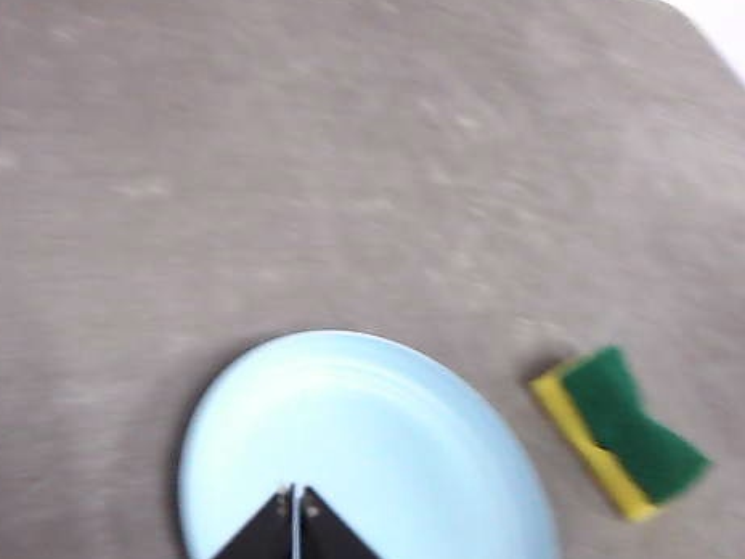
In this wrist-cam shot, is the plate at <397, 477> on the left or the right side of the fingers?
right
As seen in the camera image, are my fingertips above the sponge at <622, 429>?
no
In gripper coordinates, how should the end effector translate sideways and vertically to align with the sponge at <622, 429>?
20.3 centimetres right, 12.6 centimetres down
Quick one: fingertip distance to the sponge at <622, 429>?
about 38.4 centimetres
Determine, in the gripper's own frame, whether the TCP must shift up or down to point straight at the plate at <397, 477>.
down
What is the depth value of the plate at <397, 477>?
about 39.3 centimetres
